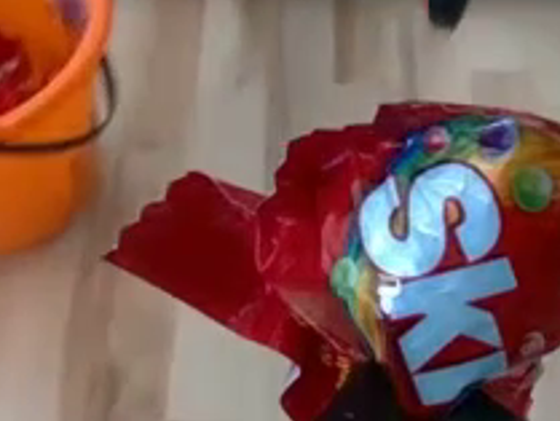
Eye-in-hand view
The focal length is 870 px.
The distance of the flat red crinkled candy packet seen at (430, 258) from the spot at (135, 408) is about 14.7 inches.
The depth of the flat red crinkled candy packet seen at (430, 258) is 3.7 inches.
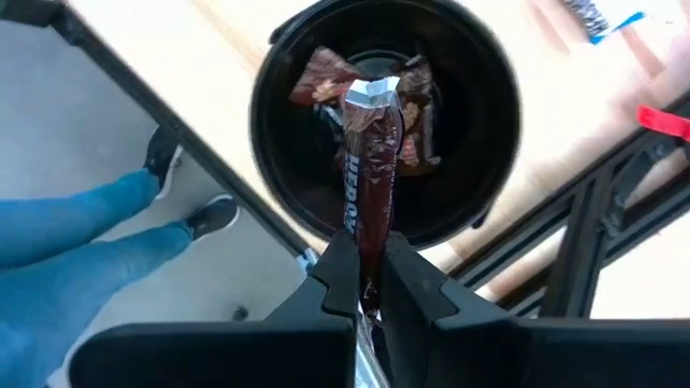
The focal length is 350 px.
The distance of the brown bar seen at (367, 171) from the spot at (240, 235) is about 48.5 inches.
The depth of the spot at (228, 156) is 12.6 inches.
